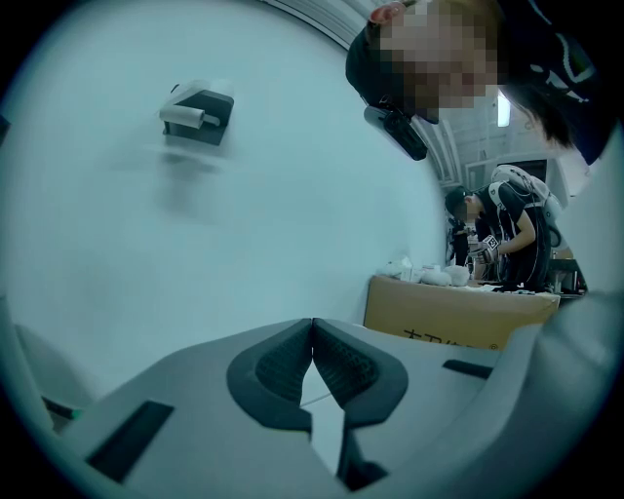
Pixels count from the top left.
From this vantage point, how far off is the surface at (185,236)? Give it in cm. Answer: Roughly 31.0 centimeters.
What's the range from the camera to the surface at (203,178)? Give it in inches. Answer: It's about 12.8 inches away.
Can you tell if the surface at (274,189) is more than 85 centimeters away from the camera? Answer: No.
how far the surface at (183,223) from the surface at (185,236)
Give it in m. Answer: Roughly 0.033 meters in a straight line.
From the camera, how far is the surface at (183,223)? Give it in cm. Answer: About 30.6 centimeters.
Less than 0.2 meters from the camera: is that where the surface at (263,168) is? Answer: No.
